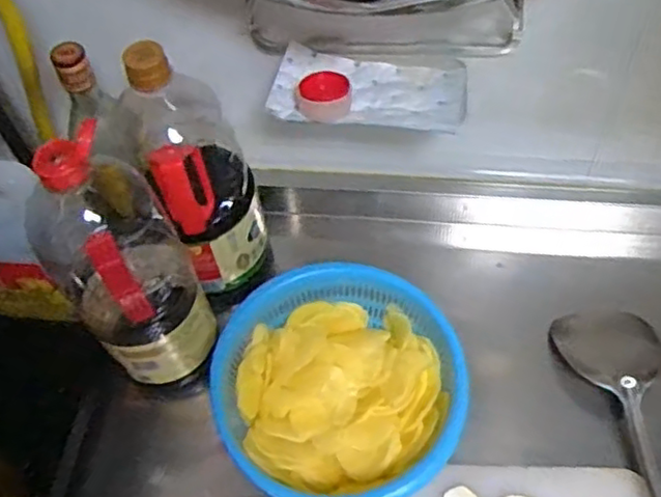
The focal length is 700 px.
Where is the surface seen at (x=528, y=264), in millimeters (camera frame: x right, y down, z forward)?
(300, 24, 1050)

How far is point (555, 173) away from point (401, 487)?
1.204ft

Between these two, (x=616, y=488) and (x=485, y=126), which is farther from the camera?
(x=485, y=126)

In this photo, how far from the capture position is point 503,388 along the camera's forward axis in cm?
108.3

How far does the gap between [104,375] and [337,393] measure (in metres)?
0.223

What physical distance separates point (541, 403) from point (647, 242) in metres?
0.405

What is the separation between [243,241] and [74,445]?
0.813 ft

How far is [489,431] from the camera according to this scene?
1.088 m

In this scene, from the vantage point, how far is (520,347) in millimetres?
1073

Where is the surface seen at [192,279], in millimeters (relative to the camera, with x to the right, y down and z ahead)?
(-122, 28, 617)

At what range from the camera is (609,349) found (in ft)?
2.217

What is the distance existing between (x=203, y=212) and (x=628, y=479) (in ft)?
1.448

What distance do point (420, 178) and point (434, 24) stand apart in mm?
207

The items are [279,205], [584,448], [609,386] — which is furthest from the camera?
[584,448]

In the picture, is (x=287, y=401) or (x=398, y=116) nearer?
(x=398, y=116)

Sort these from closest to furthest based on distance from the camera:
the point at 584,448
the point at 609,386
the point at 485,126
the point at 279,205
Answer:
1. the point at 609,386
2. the point at 485,126
3. the point at 279,205
4. the point at 584,448

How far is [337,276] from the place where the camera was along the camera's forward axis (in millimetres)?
660

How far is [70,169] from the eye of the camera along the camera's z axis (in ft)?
1.550

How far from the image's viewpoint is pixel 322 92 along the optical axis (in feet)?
1.889

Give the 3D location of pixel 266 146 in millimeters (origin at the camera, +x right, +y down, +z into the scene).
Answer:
(-71, -114, 779)

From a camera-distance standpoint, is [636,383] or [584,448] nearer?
[636,383]

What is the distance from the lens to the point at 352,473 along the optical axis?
0.602 m

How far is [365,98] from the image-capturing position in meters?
0.593
